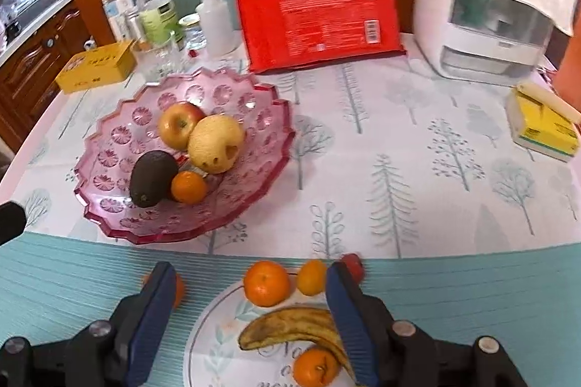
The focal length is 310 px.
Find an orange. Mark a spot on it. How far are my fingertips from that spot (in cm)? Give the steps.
Where the fingertips would meet: pixel (253, 271), depth ≈ 12.9 cm
Orange: pixel (268, 286), depth ≈ 27.6 cm
Forward = object depth - fingertip depth = 27.6 - 12.9 = 14.7 cm
Right of the fingertips ≈ 1.5 cm
Down from the fingertips ≈ 5.6 cm
Total distance = √(forward² + right² + down²) = √(14.7² + 1.5² + 5.6²) = 15.8 cm
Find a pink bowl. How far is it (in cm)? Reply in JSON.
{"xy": [127, 132], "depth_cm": 41.7}
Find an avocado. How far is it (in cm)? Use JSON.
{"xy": [155, 170], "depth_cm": 34.7}
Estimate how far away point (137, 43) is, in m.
0.496
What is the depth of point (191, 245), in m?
0.348
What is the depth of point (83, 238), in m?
0.372
